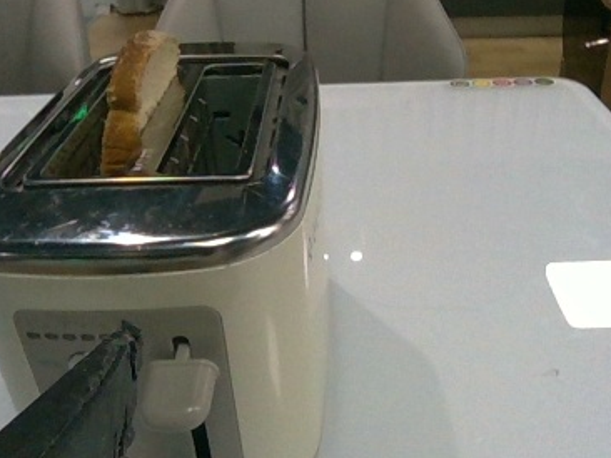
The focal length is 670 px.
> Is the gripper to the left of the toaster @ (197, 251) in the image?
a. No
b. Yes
a
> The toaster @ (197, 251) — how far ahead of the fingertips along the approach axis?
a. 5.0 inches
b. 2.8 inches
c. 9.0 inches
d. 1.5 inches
a
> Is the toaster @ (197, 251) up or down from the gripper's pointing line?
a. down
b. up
a
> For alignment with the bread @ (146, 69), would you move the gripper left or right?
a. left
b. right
a
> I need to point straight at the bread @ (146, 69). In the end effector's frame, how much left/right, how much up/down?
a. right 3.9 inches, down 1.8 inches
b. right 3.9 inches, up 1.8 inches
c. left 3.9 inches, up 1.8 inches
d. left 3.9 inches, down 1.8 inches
d
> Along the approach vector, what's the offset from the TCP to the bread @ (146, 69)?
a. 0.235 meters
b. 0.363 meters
a
